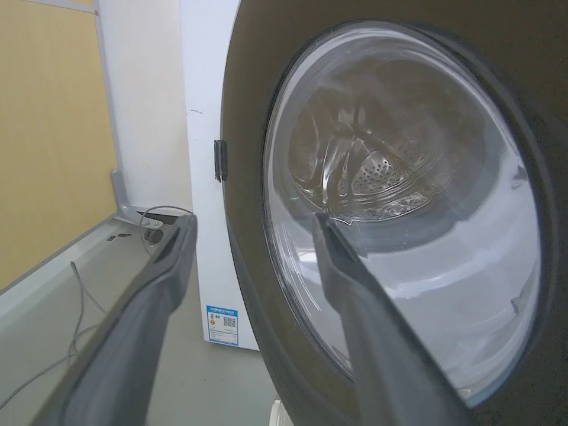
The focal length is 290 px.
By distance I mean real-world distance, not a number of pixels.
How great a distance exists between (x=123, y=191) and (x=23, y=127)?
42.6 centimetres

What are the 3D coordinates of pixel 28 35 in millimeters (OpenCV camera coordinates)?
(-639, -445, 632)

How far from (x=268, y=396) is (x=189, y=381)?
167mm

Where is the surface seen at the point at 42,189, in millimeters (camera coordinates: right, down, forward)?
(-686, -66, 752)

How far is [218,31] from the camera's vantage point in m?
0.368

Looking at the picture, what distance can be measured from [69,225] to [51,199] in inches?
4.45

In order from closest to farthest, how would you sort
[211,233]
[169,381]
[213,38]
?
[213,38] → [211,233] → [169,381]

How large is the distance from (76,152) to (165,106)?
0.319 meters

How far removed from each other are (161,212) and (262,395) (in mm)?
810

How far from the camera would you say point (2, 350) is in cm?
61.1

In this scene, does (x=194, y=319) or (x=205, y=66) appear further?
(x=194, y=319)

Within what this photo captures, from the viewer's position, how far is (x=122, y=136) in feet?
3.311

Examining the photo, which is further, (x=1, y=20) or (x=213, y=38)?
(x=1, y=20)

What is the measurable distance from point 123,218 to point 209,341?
683 mm

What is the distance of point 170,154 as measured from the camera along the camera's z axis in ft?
3.363

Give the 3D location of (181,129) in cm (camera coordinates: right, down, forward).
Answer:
(-36.1, -29.1, 97.7)

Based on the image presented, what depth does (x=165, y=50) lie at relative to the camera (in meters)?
0.867

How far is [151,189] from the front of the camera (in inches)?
43.31

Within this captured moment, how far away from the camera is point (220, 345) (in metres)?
0.674

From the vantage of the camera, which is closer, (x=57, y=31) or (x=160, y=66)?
(x=57, y=31)

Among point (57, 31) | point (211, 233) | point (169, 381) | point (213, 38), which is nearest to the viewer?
point (213, 38)

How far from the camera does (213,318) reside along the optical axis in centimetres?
60.9

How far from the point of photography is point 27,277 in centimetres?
75.5
